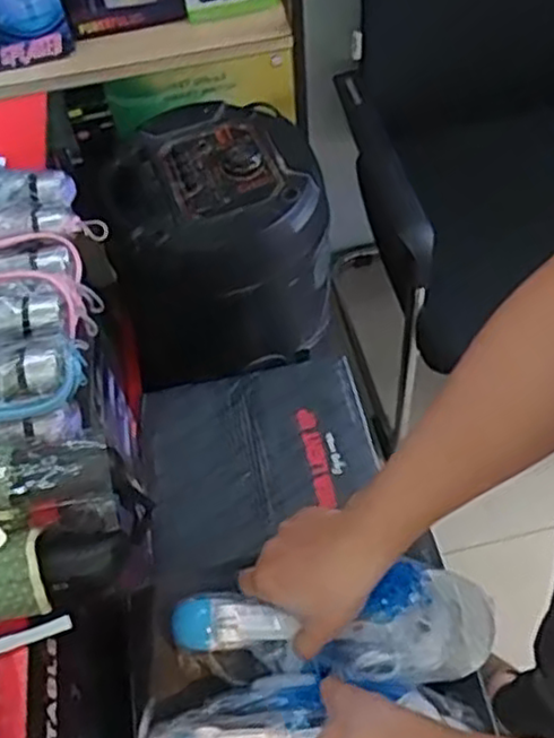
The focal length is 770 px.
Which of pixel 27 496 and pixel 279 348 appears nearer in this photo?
pixel 27 496

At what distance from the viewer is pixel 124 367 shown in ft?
4.01

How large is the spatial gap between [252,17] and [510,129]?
1.937ft

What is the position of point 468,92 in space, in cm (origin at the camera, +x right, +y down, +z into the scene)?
(32.4, -46.9, 128.0)

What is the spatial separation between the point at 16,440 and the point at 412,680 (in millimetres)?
351

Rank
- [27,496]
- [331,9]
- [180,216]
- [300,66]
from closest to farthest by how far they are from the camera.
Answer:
[27,496]
[180,216]
[300,66]
[331,9]

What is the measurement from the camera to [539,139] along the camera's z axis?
52.34 inches

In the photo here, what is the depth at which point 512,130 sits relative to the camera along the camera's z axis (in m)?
1.33

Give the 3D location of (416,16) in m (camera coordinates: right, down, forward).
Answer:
(0.220, -0.555, 1.179)

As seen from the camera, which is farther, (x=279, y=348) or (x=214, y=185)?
(x=279, y=348)

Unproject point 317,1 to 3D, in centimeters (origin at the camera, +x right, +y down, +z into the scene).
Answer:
(6.3, -57.2, 115.9)

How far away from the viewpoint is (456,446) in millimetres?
504

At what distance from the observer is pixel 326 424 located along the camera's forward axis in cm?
93.4

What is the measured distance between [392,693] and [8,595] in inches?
11.78

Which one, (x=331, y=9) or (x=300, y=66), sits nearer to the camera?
(x=300, y=66)

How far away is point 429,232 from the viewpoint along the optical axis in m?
1.04

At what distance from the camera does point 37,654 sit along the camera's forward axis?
1.884 ft

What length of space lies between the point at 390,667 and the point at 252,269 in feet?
1.40

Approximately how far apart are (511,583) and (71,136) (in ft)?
3.51

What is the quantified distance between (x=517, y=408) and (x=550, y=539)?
0.98m

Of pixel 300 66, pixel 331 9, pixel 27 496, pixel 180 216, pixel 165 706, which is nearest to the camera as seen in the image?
pixel 27 496

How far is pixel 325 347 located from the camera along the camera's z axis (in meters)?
1.01

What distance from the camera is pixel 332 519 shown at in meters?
0.58
